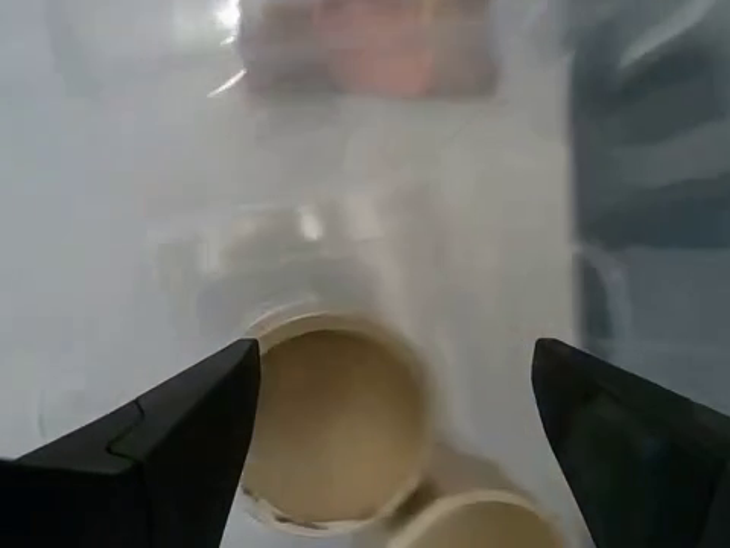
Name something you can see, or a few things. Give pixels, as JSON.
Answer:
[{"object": "tan-capped jar", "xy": [329, 414]}]

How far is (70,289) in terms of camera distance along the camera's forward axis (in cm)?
22.0

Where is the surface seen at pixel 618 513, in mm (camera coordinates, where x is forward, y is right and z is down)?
(78, 40, 38)

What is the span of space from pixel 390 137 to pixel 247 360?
0.580 feet

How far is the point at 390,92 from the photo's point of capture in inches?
9.64

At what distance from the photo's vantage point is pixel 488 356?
263 millimetres

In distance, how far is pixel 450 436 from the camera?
26.2 cm

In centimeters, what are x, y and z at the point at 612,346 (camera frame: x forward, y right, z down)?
(27.8, 13.9, 4.1)

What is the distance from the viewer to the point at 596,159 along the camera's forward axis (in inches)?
10.61

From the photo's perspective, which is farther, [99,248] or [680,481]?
[99,248]

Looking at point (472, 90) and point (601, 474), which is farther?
point (472, 90)

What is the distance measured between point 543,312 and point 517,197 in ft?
0.21

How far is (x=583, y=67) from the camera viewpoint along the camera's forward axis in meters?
0.27

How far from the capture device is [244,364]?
92mm

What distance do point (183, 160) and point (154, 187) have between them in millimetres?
18

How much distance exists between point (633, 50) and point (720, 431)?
0.880ft

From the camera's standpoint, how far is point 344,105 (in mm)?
241
